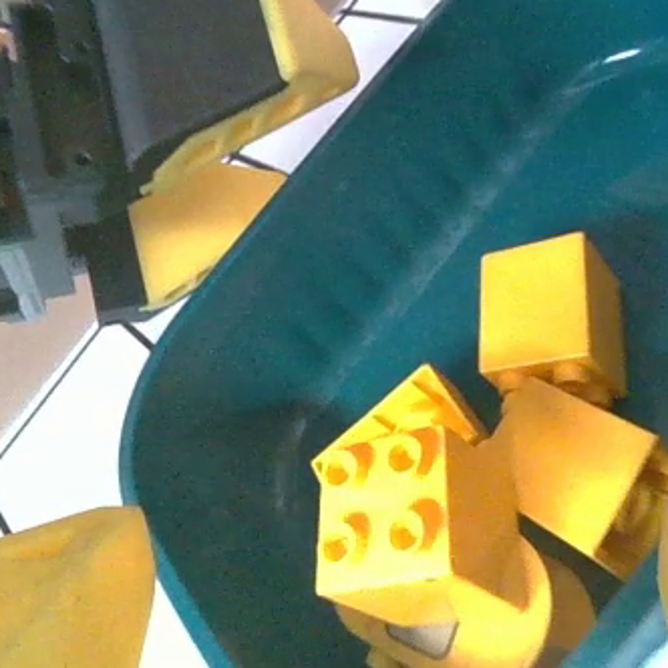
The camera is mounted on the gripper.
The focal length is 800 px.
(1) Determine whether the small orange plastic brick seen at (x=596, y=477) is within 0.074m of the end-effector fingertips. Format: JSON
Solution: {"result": false}
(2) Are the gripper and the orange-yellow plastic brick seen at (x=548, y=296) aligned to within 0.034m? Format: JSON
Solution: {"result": false}
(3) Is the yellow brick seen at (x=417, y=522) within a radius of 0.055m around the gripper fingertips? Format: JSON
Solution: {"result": false}
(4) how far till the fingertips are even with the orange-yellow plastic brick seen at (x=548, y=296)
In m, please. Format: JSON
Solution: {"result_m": 0.12}
